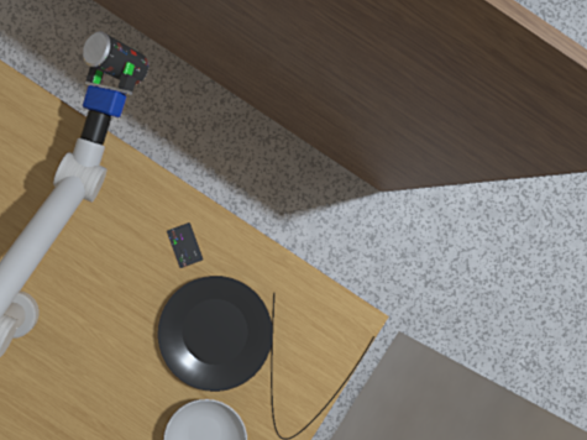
Query: Which would the camera see as farther away: the card seen at <184, 245> or the can seen at <114, 57>? Answer in a sentence.
Result: The card is more distant.
Query: From the camera, how far is the spot at <231, 279>? Answer in a sentence.
Result: I'd estimate 4.0 feet.
Query: The spot at <40, 246> is it farther from camera than the spot at <277, 232>? Yes or no?
Result: No.
Query: Calculate the distance from the can seen at <114, 57> to the card seen at <184, 245>. Answer in a sentence.
Result: I'd say 1.4 feet.
Query: Depth to the spot at <188, 226>, please. Answer in a sentence.
Result: I'd say 4.0 feet.
Query: How far does the spot at <237, 361> sit from the spot at <40, 246>? Answer in a sentence.
Result: It comes to 1.6 feet.
